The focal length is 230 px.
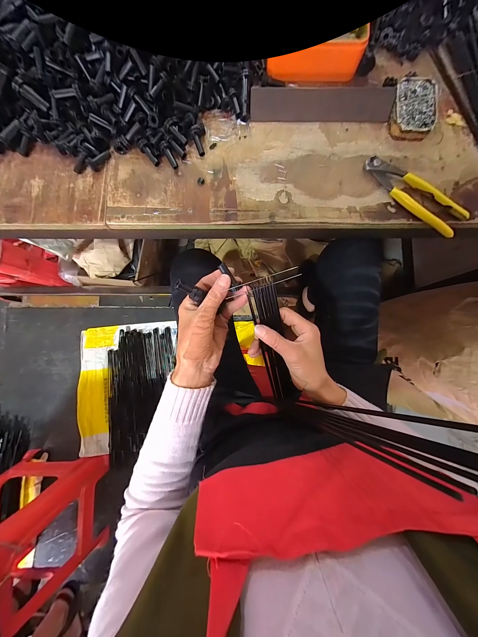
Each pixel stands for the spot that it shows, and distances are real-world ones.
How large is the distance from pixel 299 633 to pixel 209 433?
28.3 centimetres

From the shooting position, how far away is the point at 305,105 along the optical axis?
0.361 metres

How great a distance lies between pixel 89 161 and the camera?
1.149 feet

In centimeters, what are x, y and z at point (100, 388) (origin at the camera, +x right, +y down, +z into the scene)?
(-62.6, 31.7, 102.6)

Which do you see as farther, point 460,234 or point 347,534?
point 460,234

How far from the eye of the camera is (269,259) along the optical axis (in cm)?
101.6

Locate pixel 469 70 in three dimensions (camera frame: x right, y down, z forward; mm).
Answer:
(359, -385, 353)

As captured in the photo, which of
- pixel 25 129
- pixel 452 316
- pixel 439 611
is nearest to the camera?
pixel 439 611

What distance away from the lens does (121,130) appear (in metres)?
0.351

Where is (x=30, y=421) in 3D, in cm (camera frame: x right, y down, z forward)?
(-93.2, 46.1, 101.4)

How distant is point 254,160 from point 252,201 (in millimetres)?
69

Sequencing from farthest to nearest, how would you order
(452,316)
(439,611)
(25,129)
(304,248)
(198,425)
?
(304,248) > (452,316) > (25,129) > (198,425) > (439,611)

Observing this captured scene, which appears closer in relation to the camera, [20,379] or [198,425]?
[198,425]

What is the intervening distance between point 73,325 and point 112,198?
95.3 cm

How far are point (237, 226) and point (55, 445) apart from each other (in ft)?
4.151

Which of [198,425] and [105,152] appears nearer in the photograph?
[198,425]

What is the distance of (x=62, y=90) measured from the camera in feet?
1.100

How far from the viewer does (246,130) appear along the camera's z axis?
366mm

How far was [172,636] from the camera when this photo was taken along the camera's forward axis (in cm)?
14.3

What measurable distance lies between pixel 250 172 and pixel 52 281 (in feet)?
3.083

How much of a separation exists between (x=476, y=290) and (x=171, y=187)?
715 millimetres

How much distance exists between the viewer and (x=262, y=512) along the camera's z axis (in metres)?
0.193

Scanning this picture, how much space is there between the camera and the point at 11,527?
637 mm
